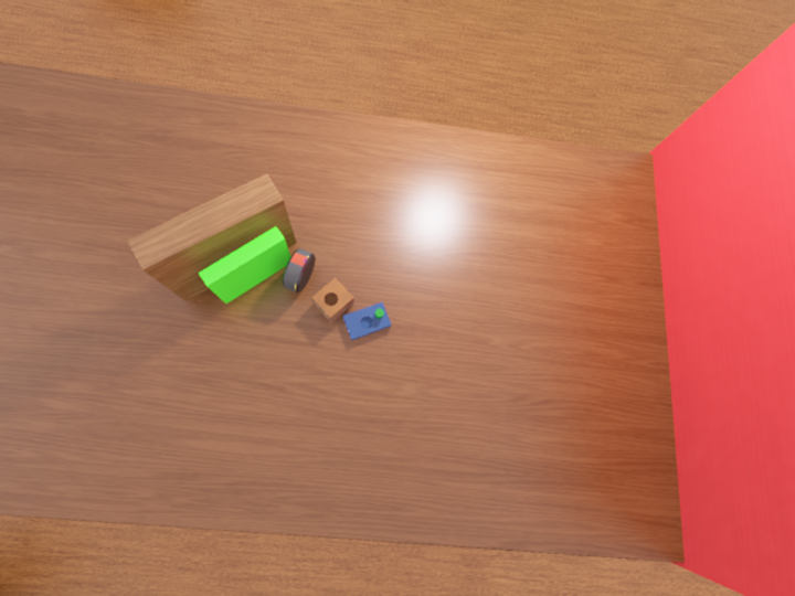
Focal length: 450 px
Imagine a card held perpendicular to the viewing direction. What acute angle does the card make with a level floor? ~16°
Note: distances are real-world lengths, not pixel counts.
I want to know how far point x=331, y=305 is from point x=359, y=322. ~6.6 cm
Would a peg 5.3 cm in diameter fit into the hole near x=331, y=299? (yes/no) no
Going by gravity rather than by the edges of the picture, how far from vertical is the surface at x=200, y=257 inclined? ~0°
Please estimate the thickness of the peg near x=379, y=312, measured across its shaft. ~1.7 cm
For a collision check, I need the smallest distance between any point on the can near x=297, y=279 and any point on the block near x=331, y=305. ~2.8 cm
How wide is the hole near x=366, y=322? ~2.6 cm
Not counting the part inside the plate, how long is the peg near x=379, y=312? ~1.8 cm
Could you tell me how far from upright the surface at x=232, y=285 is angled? ~0°
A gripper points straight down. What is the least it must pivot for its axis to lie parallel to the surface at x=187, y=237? ~90°
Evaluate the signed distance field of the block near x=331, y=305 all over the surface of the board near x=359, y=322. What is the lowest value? ~0.8 cm
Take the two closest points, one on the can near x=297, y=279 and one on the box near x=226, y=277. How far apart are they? ~1.3 cm
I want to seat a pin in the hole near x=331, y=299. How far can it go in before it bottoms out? ~1.9 cm
